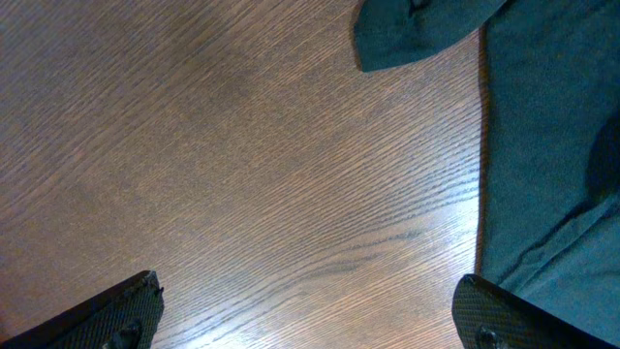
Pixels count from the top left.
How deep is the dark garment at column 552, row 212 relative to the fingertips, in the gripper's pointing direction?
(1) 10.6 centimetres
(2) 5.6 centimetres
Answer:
(1)
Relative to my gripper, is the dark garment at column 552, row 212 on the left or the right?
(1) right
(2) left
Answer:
(1)
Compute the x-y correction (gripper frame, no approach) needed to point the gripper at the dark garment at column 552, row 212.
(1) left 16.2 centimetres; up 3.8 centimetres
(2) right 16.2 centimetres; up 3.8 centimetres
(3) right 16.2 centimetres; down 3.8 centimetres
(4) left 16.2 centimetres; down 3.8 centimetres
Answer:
(3)
